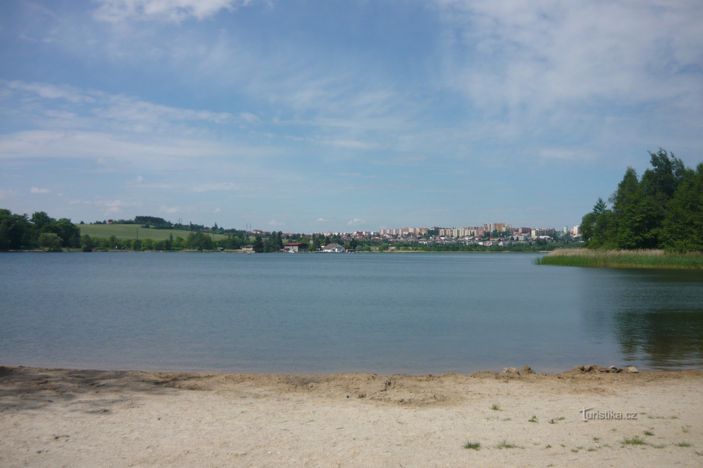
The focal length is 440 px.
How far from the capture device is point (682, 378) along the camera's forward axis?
8.79 meters

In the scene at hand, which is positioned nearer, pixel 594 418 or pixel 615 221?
pixel 594 418

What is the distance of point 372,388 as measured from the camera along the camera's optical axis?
7934 millimetres

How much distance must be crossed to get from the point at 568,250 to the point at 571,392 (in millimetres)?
61962

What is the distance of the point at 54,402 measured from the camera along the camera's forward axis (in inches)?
261

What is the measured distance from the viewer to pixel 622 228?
57938 mm

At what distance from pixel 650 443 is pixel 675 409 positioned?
1849mm

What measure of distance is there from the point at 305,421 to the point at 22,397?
14.8ft

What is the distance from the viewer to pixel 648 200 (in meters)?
58.6

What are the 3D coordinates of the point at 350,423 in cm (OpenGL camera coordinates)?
(-2, -254, -595)

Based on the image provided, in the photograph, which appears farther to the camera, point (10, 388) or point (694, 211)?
point (694, 211)

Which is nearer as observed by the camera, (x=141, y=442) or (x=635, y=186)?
(x=141, y=442)

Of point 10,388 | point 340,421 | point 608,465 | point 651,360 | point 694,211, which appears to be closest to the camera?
point 608,465

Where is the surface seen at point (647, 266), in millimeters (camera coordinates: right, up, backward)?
(32759, -3553, -49281)

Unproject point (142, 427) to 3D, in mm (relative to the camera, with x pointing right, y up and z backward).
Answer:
(-2648, -2452, -5637)

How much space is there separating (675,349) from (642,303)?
1156 cm

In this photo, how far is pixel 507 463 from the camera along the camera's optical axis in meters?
4.58

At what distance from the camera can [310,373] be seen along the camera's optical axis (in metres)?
10.0

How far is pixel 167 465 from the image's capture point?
4.46 m

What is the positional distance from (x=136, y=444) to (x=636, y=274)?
47.0 meters

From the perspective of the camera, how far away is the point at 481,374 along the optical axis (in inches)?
364

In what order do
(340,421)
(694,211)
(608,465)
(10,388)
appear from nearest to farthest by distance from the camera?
(608,465)
(340,421)
(10,388)
(694,211)

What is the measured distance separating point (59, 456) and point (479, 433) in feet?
15.5
